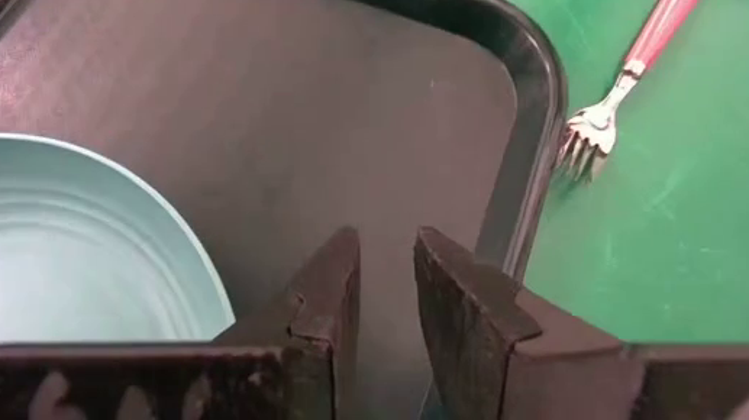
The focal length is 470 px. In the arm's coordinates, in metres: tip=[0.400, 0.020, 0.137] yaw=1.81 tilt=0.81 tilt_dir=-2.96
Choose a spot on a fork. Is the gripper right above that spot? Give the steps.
Fork: at (590, 136)
Spot straight below the gripper: (351, 322)
Error right in the image ~ 0.131 m
Error up in the image ~ 0.096 m
Image right, in the arm's axes = (cos(yaw), sin(yaw)) = (cos(1.81), sin(1.81)) = (-0.237, 0.972)
Image up, in the arm's axes = (-sin(yaw), cos(yaw)) = (-0.972, -0.237)
Move = error right * image right + error up * image up = 0.131 * (-0.237, 0.972) + 0.096 * (-0.972, -0.237) = (-0.124, 0.105) m
Target = tip + move = (0.400, 0.020) + (-0.124, 0.105) = (0.276, 0.125) m
Distance to move = sqrt((-0.124)**2 + 0.105**2) = 0.162 m
Lined up (within 0.02 m)? 0.162 >= 0.02, so no
